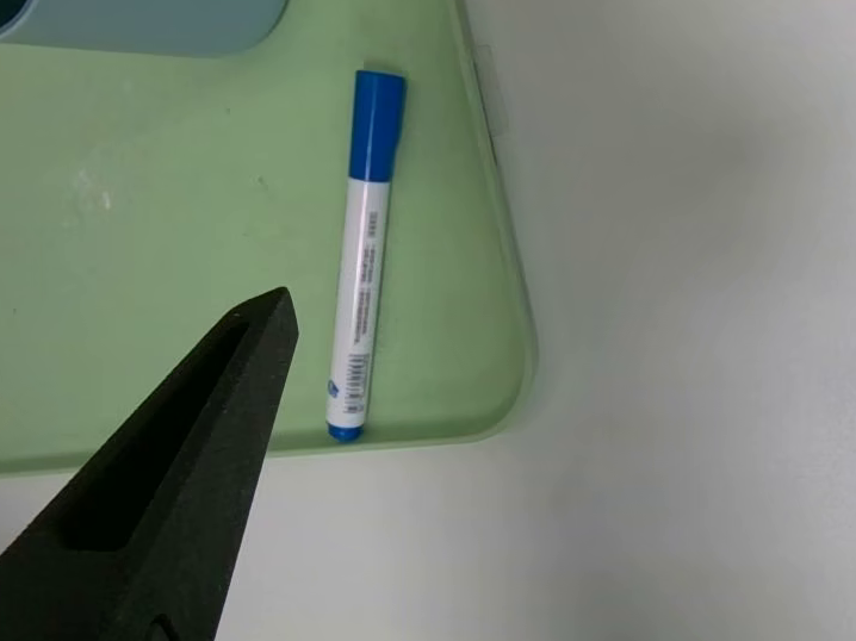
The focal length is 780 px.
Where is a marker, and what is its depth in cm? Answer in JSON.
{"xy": [380, 86], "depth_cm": 27.1}
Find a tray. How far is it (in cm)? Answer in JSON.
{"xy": [94, 190], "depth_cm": 35.6}
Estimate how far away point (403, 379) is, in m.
0.314
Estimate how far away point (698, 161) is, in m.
0.252
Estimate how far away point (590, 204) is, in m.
0.269
